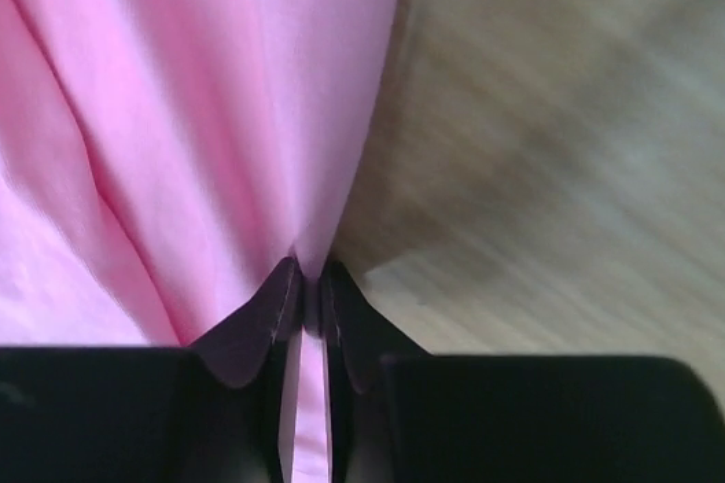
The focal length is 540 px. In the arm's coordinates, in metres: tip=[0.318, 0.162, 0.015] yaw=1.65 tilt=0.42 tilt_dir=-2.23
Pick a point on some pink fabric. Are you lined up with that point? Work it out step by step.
Pink fabric: pixel (129, 66)
Spot straight below the gripper: (309, 268)
Offset right in the picture ≈ -0.047 m
Offset up in the picture ≈ 0.053 m
Picture right, in the arm's axes = (cos(yaw), sin(yaw)) = (cos(1.65), sin(1.65)) = (-0.079, 0.997)
Picture up, in the arm's axes = (-sin(yaw), cos(yaw)) = (-0.997, -0.079)
Move = offset right × picture right + offset up × picture up = -0.047 × (-0.079, 0.997) + 0.053 × (-0.997, -0.079) = (-0.049, -0.051) m
New position = tip + move = (0.318, 0.162) + (-0.049, -0.051) = (0.269, 0.111) m
Length of the move = √((-0.049)² + (-0.051)²) = 0.071 m
Lined up (within 0.02 m)? 0.071 ≥ 0.02, so no
